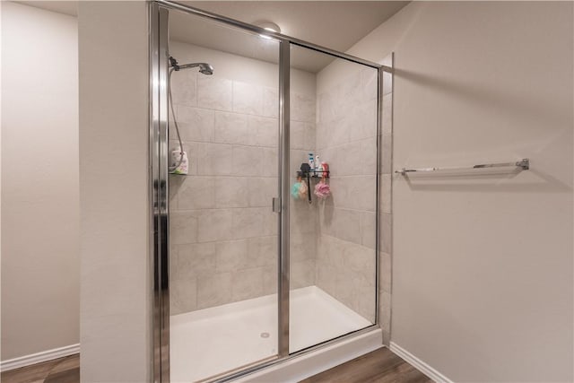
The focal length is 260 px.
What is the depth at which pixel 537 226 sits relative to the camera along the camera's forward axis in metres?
1.07

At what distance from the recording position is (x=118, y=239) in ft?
3.61

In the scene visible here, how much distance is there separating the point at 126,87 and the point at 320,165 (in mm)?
1424

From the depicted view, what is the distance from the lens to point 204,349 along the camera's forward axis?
1.66 m

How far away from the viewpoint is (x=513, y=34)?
1.14 metres

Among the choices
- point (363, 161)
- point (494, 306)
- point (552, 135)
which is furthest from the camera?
point (363, 161)

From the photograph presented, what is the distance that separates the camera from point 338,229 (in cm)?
213

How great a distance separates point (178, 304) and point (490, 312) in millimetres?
1815

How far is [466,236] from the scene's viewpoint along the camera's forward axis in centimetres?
133

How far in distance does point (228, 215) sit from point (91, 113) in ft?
3.61

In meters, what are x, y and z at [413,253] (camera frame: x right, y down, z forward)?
(0.80, 0.39, 1.62)

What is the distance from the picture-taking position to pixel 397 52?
172cm

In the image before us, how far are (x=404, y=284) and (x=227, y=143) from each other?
1.55 m

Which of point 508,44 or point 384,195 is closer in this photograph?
point 508,44

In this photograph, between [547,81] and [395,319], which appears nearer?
[547,81]

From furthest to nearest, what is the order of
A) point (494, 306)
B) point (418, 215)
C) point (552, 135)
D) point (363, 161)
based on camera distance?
point (363, 161), point (418, 215), point (494, 306), point (552, 135)

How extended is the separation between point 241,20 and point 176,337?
84.1 inches

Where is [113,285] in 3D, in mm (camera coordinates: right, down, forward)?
(-738, 401, 1098)

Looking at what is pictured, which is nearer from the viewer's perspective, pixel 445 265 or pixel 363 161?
pixel 445 265

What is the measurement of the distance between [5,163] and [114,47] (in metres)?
1.21

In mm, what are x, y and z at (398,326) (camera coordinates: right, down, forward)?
(748, 901, 1729)

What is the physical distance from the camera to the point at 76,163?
5.72 ft

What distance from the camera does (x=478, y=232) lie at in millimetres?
1280
